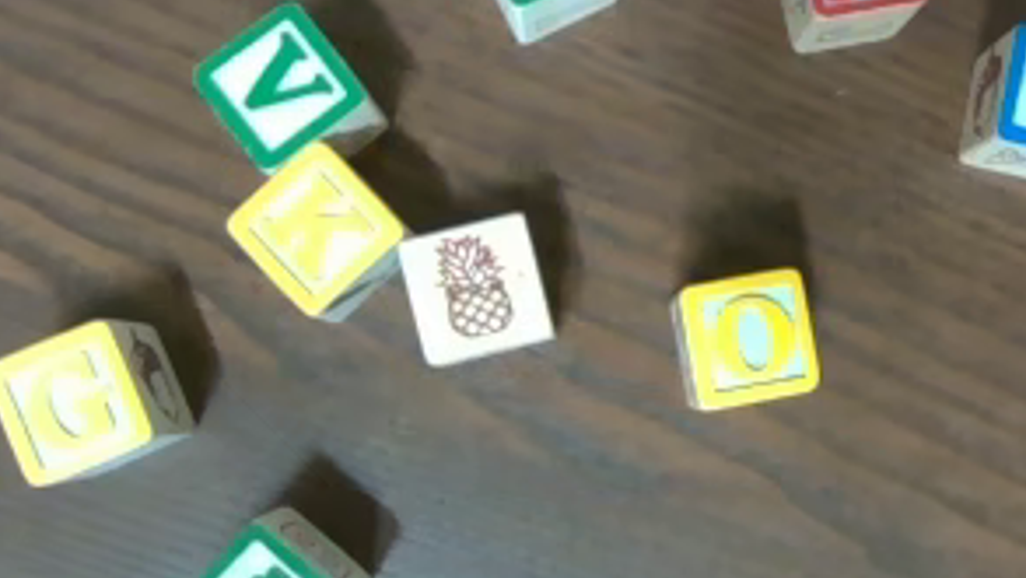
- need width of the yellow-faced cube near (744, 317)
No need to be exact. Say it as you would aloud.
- Three centimetres
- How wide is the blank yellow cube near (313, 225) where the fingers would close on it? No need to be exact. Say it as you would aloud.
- Three centimetres
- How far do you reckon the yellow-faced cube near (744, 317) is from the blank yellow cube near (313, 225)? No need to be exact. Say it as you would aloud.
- Ten centimetres
